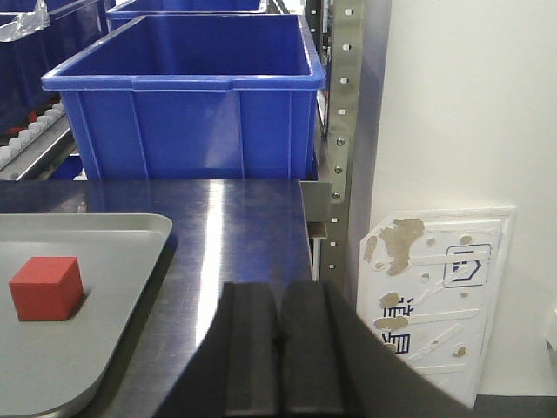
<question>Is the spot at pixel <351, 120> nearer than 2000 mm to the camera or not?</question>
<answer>Yes</answer>
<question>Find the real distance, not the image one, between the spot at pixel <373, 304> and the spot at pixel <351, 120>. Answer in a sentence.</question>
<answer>It comes to 442 mm.</answer>
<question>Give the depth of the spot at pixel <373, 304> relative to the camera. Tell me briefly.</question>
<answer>About 950 mm from the camera.</answer>
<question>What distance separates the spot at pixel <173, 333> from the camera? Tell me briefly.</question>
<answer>326 mm or so.</answer>
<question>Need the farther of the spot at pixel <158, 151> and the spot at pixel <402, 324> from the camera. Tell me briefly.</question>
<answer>the spot at pixel <402, 324></answer>
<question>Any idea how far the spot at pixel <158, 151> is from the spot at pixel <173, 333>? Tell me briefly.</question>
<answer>318 mm</answer>
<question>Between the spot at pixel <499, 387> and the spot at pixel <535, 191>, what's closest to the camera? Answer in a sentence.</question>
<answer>The spot at pixel <535, 191> is nearer.</answer>
